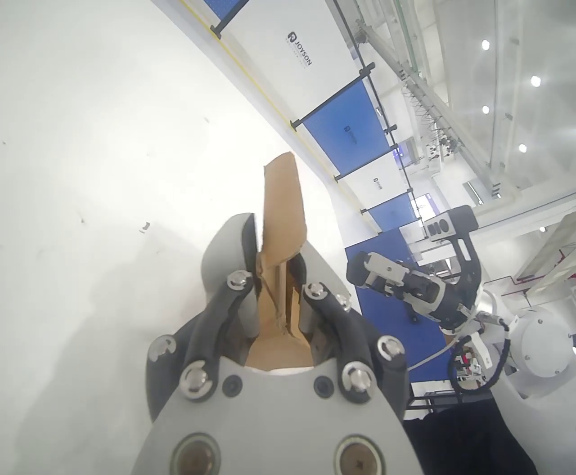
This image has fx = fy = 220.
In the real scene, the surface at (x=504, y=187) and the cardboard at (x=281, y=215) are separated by 7363 mm, point to point.
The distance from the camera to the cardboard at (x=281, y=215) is 117 mm.
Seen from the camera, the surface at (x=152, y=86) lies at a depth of 247 mm.
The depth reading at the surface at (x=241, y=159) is 352 mm.
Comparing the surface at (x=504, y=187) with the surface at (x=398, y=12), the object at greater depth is the surface at (x=504, y=187).
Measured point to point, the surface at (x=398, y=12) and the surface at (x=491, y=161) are 4046 mm apart.
